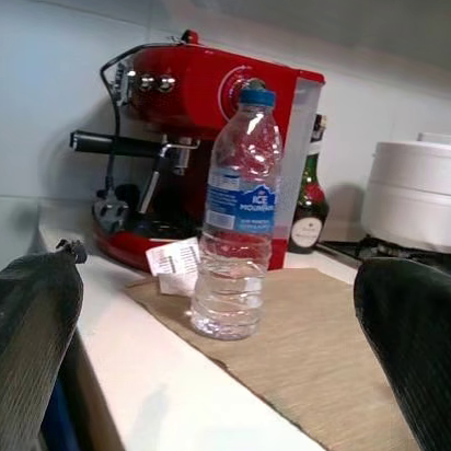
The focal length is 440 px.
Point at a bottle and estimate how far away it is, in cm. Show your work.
Position in the image: (239, 230)
Endpoints: (205, 205), (275, 216)
Size in pixels = sqrt((275 - 205)**2 + (216 - 205)**2) = 71 px
Real size ~ 5.9 cm
Distance = focal length * real size / size in pixels = 440 * 5.9 / 71 = 36.6 cm
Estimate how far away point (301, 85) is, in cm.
57.3
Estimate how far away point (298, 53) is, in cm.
83.8
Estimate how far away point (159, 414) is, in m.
0.281
